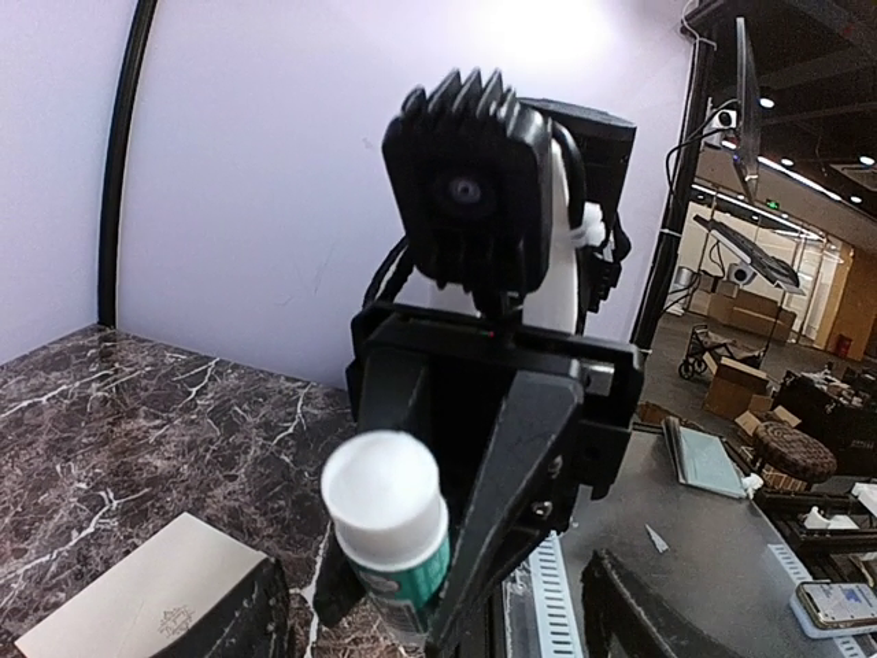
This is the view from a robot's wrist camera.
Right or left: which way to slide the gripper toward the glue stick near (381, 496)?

left

